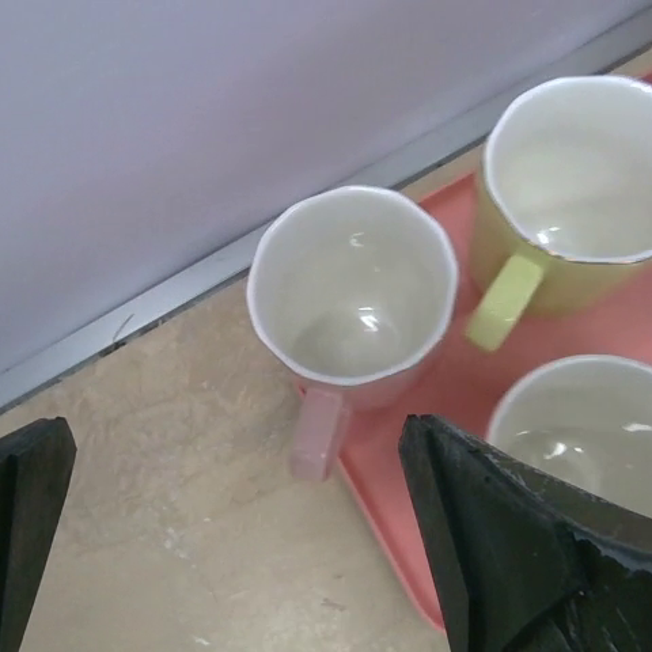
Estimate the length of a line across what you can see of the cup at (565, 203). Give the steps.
True size ≈ 8.1 cm
Edges: (504, 113), (619, 283)
Size in the image = √((619 - 504)² + (283 - 113)²) = 205 px
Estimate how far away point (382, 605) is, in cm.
29.7
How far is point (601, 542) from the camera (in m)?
0.068
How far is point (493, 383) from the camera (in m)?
0.316
